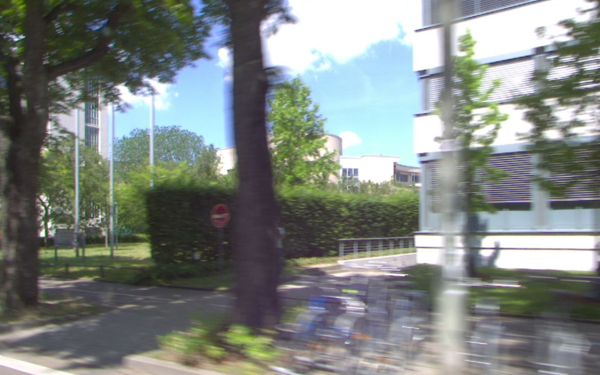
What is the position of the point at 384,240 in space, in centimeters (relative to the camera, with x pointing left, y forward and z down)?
(-475, 2585, 287)

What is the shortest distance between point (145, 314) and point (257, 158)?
493cm

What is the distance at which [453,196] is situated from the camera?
4.67 metres

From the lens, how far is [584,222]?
14032 mm

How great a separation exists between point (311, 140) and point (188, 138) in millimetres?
31311

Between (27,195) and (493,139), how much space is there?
38.9ft

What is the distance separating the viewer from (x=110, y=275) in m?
15.9

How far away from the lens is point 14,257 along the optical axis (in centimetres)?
926

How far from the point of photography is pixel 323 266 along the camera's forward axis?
62.1ft

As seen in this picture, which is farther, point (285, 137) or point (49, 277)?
point (285, 137)

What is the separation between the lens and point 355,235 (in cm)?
2324

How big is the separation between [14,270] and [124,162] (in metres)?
51.1

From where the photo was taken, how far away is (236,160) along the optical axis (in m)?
5.96

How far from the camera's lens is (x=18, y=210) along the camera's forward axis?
9431 mm

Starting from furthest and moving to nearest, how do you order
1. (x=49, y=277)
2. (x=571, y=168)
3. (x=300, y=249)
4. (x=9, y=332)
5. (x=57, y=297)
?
1. (x=300, y=249)
2. (x=49, y=277)
3. (x=57, y=297)
4. (x=571, y=168)
5. (x=9, y=332)

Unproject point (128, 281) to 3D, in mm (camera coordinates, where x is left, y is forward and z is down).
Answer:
(5123, 14445, 2714)

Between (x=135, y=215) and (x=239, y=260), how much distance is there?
42.8 feet

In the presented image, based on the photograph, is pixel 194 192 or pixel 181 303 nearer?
pixel 181 303

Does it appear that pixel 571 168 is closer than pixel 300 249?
Yes

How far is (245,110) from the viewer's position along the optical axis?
5.88 meters

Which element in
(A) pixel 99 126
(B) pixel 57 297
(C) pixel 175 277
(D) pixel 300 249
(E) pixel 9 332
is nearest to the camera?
(E) pixel 9 332

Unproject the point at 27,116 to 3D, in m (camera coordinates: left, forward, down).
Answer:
(5.38, 9.99, -1.32)

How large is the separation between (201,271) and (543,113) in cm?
1061
